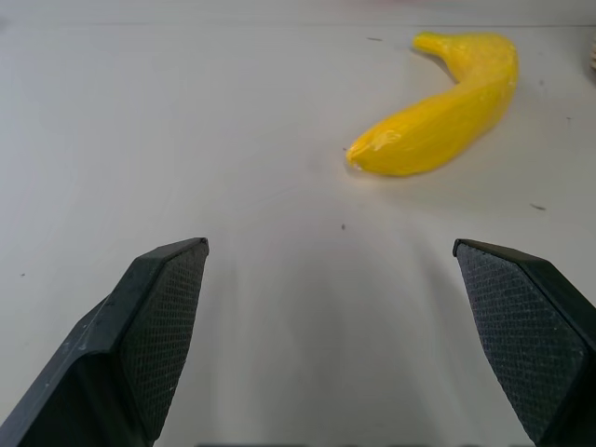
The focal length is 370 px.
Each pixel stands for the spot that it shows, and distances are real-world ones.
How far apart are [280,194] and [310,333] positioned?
0.07 m

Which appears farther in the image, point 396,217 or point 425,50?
point 425,50

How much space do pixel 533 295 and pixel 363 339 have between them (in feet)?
0.19

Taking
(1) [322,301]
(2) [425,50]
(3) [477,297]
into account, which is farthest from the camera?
(2) [425,50]

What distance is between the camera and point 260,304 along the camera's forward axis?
0.403 ft

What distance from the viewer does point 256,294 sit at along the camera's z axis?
125mm

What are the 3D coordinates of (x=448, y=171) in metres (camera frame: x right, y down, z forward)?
(0.068, -0.024, 0.167)

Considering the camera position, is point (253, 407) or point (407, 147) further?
point (407, 147)

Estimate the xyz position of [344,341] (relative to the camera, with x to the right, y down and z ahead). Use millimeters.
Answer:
(14, 37, 115)

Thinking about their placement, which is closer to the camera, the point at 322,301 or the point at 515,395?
the point at 515,395

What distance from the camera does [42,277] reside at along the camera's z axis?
127 millimetres

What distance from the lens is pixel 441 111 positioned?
0.551 feet

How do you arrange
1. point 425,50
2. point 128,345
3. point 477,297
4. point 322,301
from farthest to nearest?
point 425,50
point 322,301
point 477,297
point 128,345

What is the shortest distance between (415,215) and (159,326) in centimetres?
11.2

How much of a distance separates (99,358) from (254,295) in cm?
7.0

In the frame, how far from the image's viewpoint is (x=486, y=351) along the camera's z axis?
0.09m

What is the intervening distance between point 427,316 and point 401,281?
0.049 ft

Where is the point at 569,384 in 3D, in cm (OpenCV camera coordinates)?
(4.4, 2.6, 5.9)

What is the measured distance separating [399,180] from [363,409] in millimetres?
99

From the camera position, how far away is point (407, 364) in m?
0.11

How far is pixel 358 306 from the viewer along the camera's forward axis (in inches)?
4.85

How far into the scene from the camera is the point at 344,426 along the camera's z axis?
0.10 meters

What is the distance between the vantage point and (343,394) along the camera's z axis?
0.344ft
